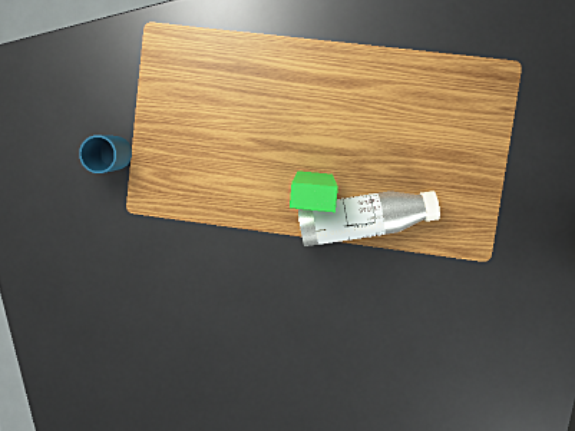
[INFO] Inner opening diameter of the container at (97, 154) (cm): 4
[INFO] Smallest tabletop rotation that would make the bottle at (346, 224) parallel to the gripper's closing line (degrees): 11
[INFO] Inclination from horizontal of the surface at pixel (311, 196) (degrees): 0
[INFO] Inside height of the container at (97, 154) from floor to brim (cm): 5
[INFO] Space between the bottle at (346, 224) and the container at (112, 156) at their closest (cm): 19
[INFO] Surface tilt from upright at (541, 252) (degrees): 90
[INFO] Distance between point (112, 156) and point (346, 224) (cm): 27
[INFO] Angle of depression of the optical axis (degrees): 81
